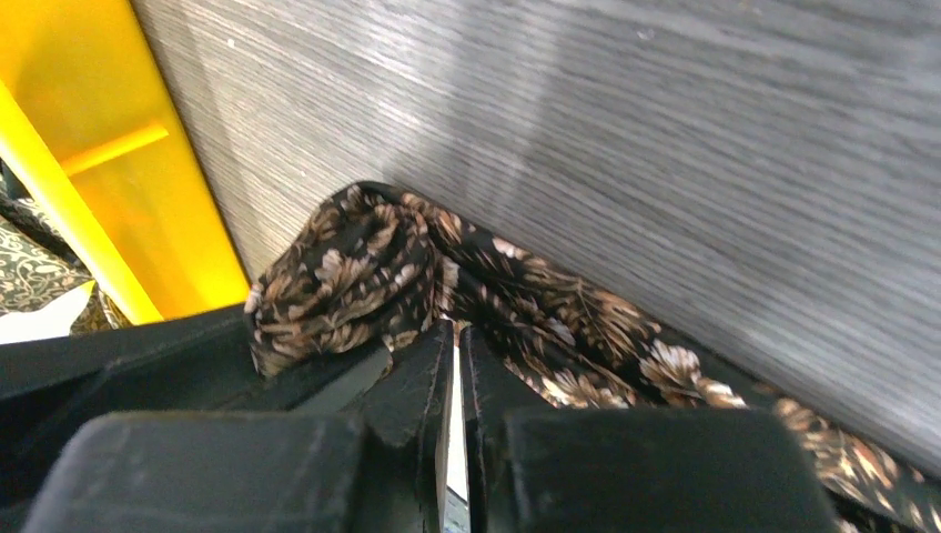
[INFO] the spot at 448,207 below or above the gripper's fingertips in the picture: Above.
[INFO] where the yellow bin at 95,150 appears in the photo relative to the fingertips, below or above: Above.
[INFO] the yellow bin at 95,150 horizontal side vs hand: Left.
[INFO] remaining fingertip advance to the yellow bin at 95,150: 7 centimetres.
